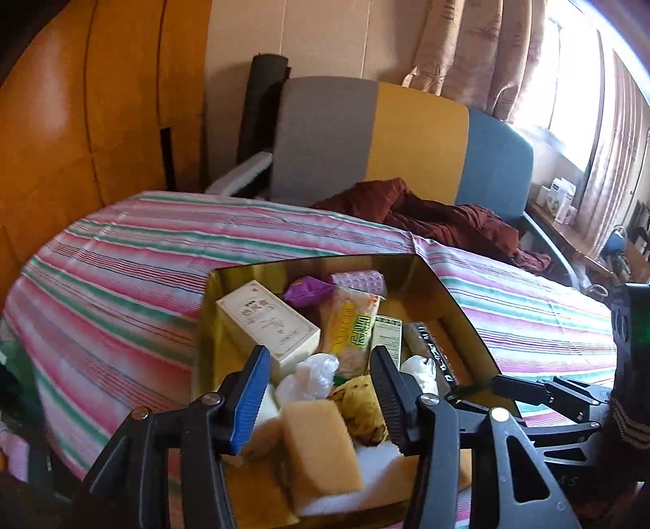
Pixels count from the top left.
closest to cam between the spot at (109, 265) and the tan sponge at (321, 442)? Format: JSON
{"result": "tan sponge at (321, 442)"}
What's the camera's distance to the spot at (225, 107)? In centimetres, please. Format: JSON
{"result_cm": 101.9}
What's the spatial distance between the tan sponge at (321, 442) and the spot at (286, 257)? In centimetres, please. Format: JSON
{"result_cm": 29.4}
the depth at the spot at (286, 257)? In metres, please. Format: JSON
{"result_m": 0.384}
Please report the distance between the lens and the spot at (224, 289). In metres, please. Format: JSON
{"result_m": 0.291}
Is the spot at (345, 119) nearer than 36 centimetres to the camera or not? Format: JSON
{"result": false}
